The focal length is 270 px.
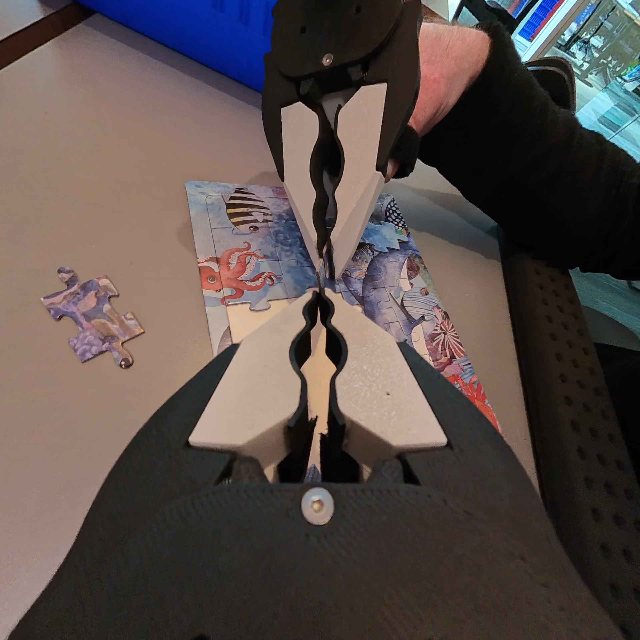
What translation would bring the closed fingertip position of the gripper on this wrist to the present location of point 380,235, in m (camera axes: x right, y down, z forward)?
(0.061, -0.071, 0.122)

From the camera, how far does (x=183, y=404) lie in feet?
0.240

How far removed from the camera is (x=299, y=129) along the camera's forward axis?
0.513 feet

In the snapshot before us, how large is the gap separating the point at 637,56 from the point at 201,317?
558.3cm

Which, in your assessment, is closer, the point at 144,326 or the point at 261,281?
the point at 144,326

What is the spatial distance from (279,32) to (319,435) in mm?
239

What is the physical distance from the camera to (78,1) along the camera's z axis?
262 mm

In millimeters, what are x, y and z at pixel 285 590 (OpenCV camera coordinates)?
(-5, 40, 40)

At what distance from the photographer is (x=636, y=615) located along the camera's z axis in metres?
0.180

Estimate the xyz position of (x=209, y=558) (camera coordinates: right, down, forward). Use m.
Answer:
(-0.018, 0.038, 0.043)

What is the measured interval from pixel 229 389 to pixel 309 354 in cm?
4.0

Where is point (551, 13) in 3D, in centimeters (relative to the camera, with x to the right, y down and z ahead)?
(298.1, -393.7, 345.3)

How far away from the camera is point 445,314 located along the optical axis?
26.4 centimetres

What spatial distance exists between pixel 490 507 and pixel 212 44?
0.407m

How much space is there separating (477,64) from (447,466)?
264 millimetres

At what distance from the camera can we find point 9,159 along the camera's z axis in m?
0.183

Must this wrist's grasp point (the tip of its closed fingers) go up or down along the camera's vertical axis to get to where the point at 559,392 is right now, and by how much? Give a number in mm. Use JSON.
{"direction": "down", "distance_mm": 81}

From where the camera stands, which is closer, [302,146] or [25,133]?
[302,146]

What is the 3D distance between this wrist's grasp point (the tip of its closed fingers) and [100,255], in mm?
150

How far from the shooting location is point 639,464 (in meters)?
0.241

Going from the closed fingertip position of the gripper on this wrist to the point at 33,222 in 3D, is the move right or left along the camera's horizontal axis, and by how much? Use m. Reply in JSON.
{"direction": "left", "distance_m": 0.184}

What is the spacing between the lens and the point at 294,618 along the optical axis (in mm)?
38

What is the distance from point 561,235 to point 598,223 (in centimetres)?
3.1

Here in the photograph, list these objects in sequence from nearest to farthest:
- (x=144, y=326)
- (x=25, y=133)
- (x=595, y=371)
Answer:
(x=144, y=326), (x=25, y=133), (x=595, y=371)

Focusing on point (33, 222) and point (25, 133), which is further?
point (25, 133)

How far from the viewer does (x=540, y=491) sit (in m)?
0.220

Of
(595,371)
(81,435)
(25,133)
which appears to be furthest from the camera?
(595,371)
